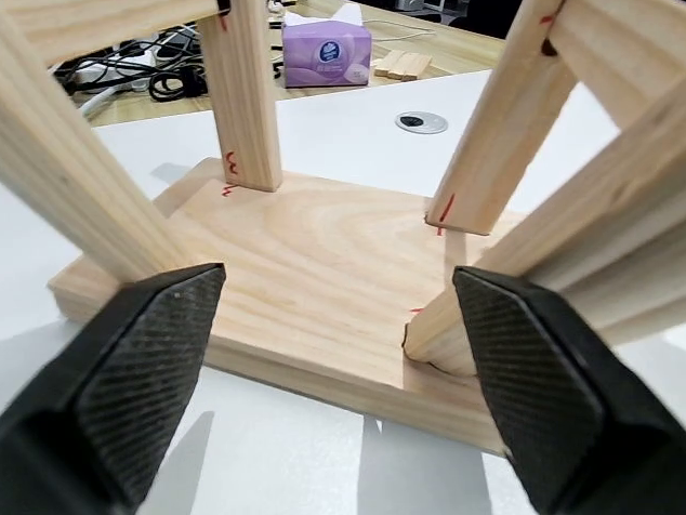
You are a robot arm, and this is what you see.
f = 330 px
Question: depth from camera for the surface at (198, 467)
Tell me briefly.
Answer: Its depth is about 4.9 inches.

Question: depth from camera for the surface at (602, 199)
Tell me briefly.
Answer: Its depth is about 2.6 inches.

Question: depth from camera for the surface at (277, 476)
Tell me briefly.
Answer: Its depth is about 4.9 inches.

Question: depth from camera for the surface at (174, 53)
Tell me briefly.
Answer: Its depth is about 19.7 inches.

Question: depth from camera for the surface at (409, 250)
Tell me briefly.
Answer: Its depth is about 7.5 inches.

